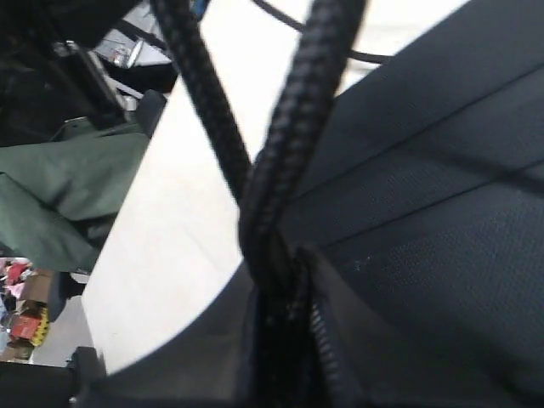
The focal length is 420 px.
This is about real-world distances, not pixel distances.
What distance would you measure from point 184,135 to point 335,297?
20.35 inches

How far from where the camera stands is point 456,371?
0.062 m

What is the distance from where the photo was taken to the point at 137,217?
617mm

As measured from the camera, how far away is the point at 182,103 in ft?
2.043

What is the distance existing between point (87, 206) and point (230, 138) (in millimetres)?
1040

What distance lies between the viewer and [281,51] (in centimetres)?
43.8

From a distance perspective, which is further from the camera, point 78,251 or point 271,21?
point 78,251

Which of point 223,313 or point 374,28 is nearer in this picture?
point 223,313

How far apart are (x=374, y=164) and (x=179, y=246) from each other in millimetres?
317

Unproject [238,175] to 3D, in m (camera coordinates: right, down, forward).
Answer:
(-0.007, -0.003, 0.085)

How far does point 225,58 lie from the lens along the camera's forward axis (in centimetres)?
54.4

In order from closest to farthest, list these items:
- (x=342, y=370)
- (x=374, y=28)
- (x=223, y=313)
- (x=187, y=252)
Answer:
1. (x=342, y=370)
2. (x=223, y=313)
3. (x=374, y=28)
4. (x=187, y=252)

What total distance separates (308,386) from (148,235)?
501mm

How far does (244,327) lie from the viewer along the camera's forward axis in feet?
0.253

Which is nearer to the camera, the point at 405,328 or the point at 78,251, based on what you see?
the point at 405,328

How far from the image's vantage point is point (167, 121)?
0.647m

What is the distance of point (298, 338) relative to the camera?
0.300 feet

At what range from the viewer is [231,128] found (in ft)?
0.269

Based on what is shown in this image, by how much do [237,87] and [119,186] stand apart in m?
0.706

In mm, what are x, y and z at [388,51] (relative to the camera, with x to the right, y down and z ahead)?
(88, -102, 316)

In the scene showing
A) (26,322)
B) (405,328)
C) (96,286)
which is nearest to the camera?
(405,328)

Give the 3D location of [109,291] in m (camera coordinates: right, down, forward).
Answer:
(-0.232, 0.149, 0.605)

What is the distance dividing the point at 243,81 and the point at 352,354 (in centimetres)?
44.6
